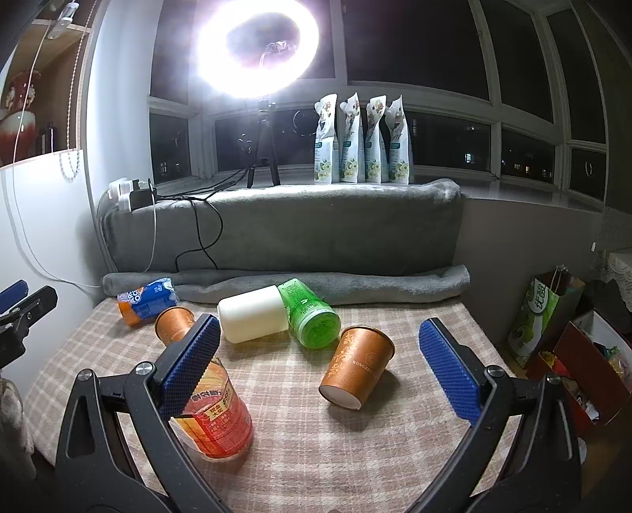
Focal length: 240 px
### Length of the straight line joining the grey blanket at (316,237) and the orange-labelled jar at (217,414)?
About 0.331 meters

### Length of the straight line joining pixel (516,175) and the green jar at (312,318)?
About 1.527 meters

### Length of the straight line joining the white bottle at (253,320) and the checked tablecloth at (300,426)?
About 0.160 meters

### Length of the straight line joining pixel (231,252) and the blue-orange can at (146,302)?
About 0.194 meters

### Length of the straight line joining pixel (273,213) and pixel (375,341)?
About 0.274 meters

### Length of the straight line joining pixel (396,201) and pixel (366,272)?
About 0.146 meters

